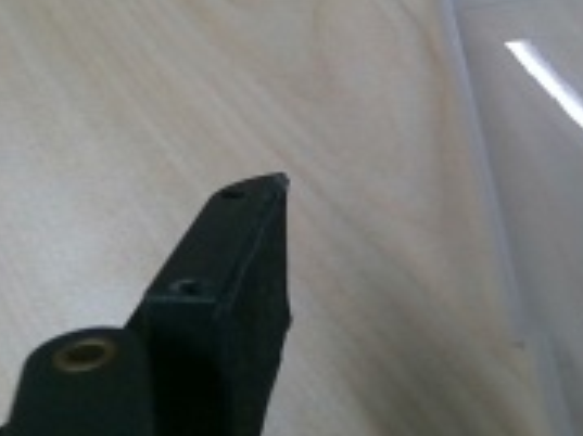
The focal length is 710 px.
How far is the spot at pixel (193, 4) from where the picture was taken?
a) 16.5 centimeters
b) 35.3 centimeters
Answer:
a
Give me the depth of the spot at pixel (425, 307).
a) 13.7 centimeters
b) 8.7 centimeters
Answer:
a
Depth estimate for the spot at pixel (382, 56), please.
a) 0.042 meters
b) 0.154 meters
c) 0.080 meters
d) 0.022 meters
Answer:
b
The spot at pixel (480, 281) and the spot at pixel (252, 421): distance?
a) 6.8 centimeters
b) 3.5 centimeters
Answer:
a
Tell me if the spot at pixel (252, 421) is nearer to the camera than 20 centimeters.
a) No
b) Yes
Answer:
b
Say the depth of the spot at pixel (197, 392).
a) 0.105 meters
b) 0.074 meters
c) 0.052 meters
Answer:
b
